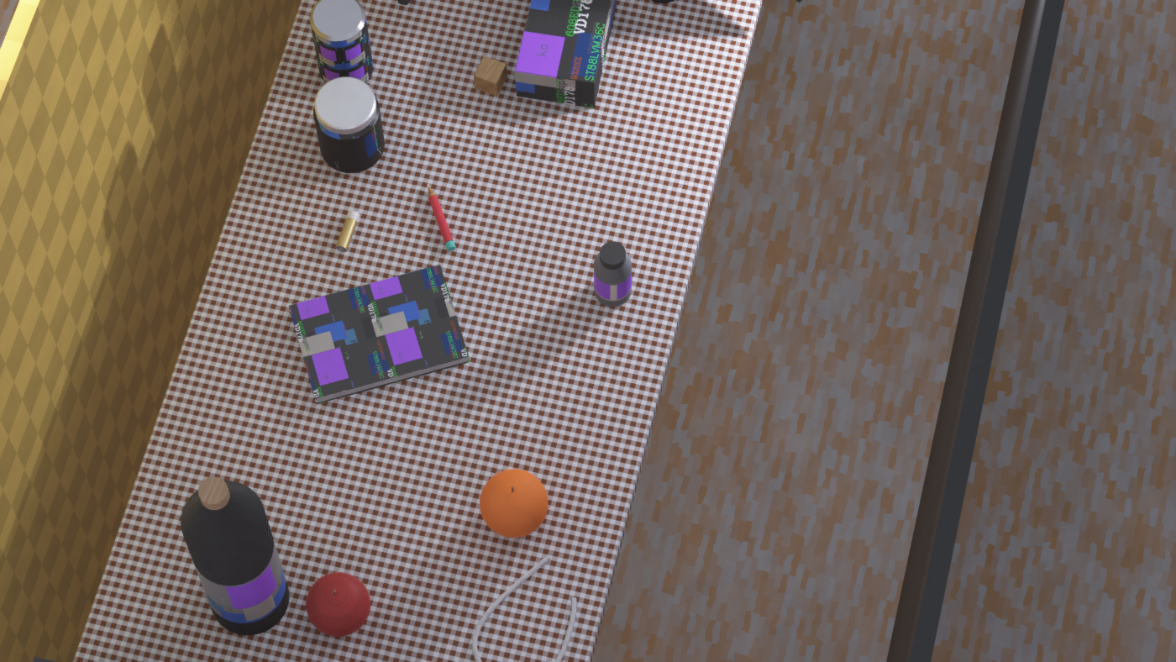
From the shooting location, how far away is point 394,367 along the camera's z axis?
3.17m

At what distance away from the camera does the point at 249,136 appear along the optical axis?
12.619 ft

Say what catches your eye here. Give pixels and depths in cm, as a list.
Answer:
- battery (348, 231): 324.6 cm
- bottle (235, 556): 283.4 cm

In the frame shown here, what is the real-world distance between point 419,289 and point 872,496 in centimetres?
100.2

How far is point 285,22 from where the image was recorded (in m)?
3.90

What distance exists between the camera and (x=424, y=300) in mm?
3203

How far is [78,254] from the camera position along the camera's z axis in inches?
125.40

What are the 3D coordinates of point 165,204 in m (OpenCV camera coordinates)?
(-0.538, -0.161, 3.501)

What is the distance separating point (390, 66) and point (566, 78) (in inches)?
9.11

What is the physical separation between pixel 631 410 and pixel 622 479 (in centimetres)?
8.6

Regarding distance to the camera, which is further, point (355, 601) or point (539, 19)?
point (539, 19)

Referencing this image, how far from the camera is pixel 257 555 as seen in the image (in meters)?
2.87

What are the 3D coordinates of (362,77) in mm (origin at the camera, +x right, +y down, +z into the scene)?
(-273, -307, 3330)

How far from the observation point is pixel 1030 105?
2.88 metres

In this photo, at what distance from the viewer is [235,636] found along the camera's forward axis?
304.1cm

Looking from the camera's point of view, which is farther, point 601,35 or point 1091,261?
point 1091,261

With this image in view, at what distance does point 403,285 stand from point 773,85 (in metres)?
1.20

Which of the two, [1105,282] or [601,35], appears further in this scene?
[1105,282]
